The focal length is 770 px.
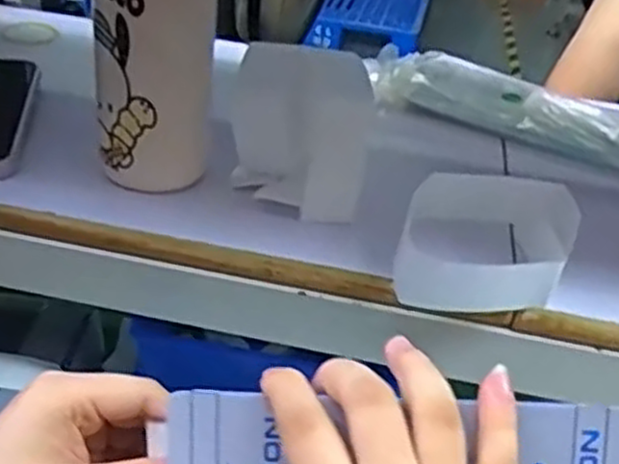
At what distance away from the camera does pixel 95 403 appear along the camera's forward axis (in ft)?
1.002

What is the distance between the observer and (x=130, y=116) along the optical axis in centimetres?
41.9

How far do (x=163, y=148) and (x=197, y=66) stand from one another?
0.047 m

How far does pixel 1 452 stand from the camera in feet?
0.930

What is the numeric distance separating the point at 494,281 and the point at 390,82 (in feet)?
0.833

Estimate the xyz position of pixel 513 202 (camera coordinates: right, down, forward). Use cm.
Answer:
(11.4, -1.4, 46.4)

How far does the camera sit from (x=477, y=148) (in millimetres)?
559

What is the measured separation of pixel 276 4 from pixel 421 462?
3.244 feet

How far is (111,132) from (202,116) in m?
0.051

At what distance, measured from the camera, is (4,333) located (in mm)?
549

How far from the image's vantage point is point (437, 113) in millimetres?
582

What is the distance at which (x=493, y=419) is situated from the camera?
0.921ft

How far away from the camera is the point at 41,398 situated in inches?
11.77

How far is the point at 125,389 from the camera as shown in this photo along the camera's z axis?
311 mm

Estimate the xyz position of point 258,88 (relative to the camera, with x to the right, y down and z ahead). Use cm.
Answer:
(-3.0, -7.6, 43.5)

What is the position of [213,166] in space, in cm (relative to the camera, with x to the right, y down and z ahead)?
(-5.9, -3.7, 46.4)
